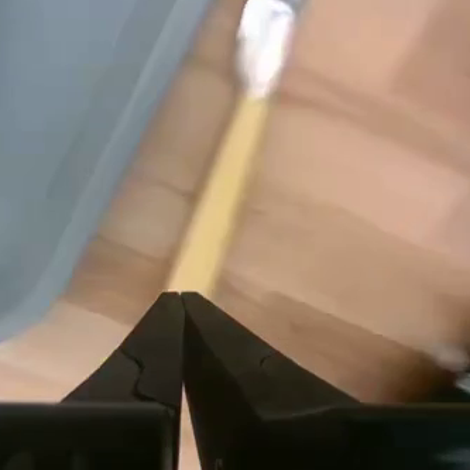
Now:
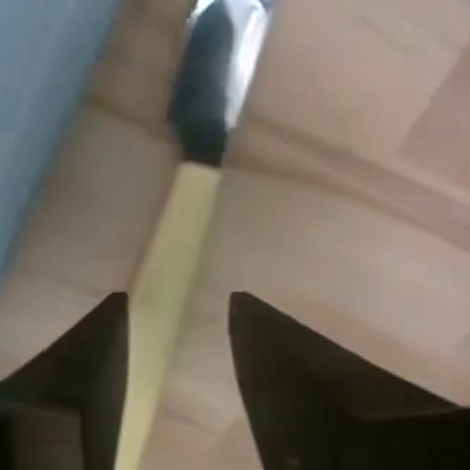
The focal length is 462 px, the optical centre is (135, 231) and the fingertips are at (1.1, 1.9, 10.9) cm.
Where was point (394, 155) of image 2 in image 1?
[380, 89]
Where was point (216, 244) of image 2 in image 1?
[264, 156]
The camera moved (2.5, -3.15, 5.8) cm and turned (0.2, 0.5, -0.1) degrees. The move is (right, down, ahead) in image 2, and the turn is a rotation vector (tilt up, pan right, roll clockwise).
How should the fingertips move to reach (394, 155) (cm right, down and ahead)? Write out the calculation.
Same point in image 1: (380, 89)
Lens distortion: small
Corrected for the turn = (380, 89) rotated by (-0.2, -0.5, 0.1) degrees = (375, 92)
Disparity in y = 92 - 155 = -63 px
Pixels from centre = 92 - 231 = -139 px
Depth = (focal length * move down - pixels from centre * move ahead) / disparity = (462 * (-3.15) - (-139) * 5.8) / (-63) = (-1455.3 - (-806.2)) / (-63) = -649.1 / (-63) = 10.3 cm
Right of the camera = (x - centre x) * depth / focal length = (394 - 135) * 10.3 / 462 = 5.8 cm
Down from the camera = (y - centre y) * depth / focal length = (155 - 231) * 10.3 / 462 = -1.7 cm
Offset = (right, down, depth) - fingertips = (5.8, -1.7, 10.3) - (1.1, 1.9, 10.9) = (4.7, -3.6, -0.6) cm
Between the fingers? no
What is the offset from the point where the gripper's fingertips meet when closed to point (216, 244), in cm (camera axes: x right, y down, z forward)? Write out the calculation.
Same point in image 1: (264, 156)
Lens distortion: small
Corrected for the turn = (264, 156) rotated by (-0.2, -0.5, 0.1) degrees = (260, 158)
Disparity in y = 158 - 244 = -86 px
Pixels from centre = 158 - 231 = -73 px
Depth = (focal length * move down - pixels from centre * move ahead) / disparity = (462 * (-3.15) - (-73) * 5.8) / (-86) = (-1455.3 - (-423.4)) / (-86) = -1031.9 / (-86) = 12.0 cm
Right of the camera = (x - centre x) * depth / focal length = (216 - 135) * 12.0 / 462 = 2.1 cm
Down from the camera = (y - centre y) * depth / focal length = (244 - 231) * 12.0 / 462 = 0.3 cm
Offset = (right, down, depth) - fingertips = (2.1, 0.3, 12.0) - (1.1, 1.9, 10.9) = (1.0, -1.6, 1.1) cm
Between the fingers? no
